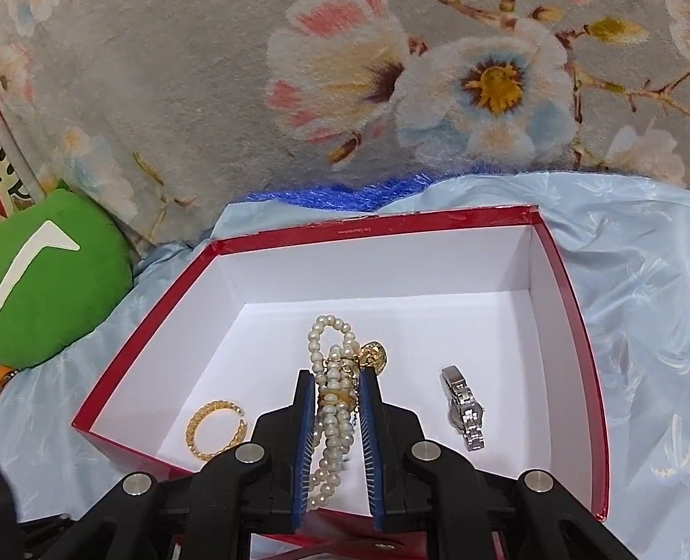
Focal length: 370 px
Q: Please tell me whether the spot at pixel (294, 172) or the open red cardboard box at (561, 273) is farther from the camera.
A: the spot at pixel (294, 172)
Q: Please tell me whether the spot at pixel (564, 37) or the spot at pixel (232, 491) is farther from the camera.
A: the spot at pixel (564, 37)
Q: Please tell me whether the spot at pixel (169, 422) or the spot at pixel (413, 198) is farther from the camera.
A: the spot at pixel (413, 198)
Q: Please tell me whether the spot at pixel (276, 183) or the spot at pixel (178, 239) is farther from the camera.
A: the spot at pixel (178, 239)
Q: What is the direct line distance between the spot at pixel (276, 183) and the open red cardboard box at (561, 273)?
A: 15.3 inches
